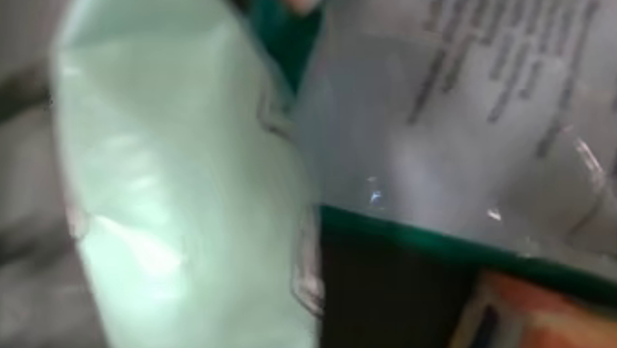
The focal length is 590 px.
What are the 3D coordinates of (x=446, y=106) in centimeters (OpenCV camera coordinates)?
(2.5, -1.3, 11.8)

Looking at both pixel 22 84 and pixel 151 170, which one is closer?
pixel 151 170

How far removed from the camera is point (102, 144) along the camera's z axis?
0.066m

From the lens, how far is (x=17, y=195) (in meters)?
0.114

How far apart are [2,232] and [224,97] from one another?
7.3cm

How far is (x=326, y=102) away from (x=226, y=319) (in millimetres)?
58

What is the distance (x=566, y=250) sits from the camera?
0.128 m

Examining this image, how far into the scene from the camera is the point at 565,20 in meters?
0.116

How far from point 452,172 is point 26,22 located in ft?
0.286

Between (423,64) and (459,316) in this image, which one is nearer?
(423,64)

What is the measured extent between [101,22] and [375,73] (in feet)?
0.196

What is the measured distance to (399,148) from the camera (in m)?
0.119

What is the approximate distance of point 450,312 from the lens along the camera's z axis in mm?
136

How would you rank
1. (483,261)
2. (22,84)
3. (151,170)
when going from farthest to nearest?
(483,261), (22,84), (151,170)

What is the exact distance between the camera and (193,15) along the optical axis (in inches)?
2.77

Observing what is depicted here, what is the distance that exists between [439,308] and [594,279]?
31 millimetres

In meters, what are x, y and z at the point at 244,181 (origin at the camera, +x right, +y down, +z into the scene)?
(-0.008, 0.001, 0.068)

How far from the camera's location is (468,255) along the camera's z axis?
12.9 centimetres

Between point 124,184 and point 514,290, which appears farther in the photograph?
point 514,290

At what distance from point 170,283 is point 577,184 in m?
0.089

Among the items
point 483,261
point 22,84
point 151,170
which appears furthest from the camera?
point 483,261

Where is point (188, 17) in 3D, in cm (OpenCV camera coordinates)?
(-1.5, -1.9, 7.0)

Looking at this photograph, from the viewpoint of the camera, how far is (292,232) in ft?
0.231
